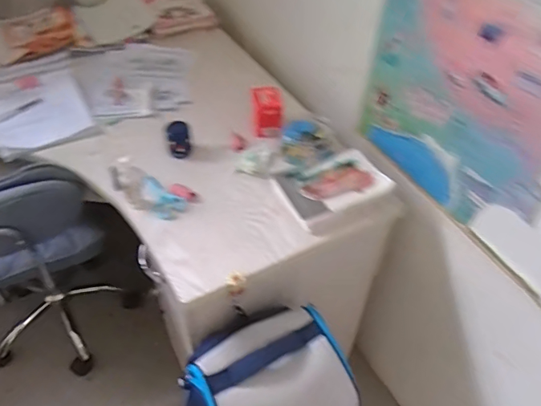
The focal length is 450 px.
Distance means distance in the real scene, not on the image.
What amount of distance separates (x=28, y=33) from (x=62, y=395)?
1123mm

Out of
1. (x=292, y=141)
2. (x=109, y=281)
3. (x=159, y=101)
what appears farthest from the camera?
(x=109, y=281)

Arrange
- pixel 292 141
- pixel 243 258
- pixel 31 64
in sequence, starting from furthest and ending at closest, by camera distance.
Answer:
pixel 31 64
pixel 292 141
pixel 243 258

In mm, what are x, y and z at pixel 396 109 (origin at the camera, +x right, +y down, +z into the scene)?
(260, -193, 941)

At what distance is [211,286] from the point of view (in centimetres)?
78.2

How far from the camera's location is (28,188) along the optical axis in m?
0.913

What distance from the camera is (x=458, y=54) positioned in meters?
0.755

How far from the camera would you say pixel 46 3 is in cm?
146.7

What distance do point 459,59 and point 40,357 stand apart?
4.748 feet

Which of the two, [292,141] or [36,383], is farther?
[36,383]

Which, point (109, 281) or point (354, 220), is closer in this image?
point (354, 220)

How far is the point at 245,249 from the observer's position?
847 mm

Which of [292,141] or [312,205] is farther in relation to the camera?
[292,141]

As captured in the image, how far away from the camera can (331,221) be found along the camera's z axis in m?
0.869

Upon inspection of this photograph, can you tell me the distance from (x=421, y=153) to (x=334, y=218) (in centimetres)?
22.8

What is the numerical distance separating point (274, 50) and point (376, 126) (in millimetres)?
562

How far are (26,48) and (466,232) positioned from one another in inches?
51.85

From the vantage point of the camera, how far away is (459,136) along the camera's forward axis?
818 millimetres

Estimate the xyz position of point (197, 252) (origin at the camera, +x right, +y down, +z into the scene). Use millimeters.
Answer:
(-133, 90, 831)

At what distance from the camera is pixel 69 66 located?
1.284 metres

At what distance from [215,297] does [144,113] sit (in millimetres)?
566

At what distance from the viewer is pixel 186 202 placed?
918mm

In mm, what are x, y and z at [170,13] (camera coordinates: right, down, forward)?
(-319, -605, 1450)
